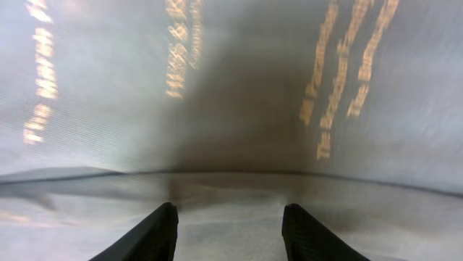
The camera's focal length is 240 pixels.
- how far ahead of the gripper tips is the grey garment seen at (66,217) along its axis
Tell me briefly.
- About 2.5 cm.
- Across and up/down, how far is the grey garment seen at (66,217) from where the TCP is pointing? Reply in plain English.
- Needs 9.0 cm to the left and 2.6 cm down to point at the grey garment seen at (66,217).
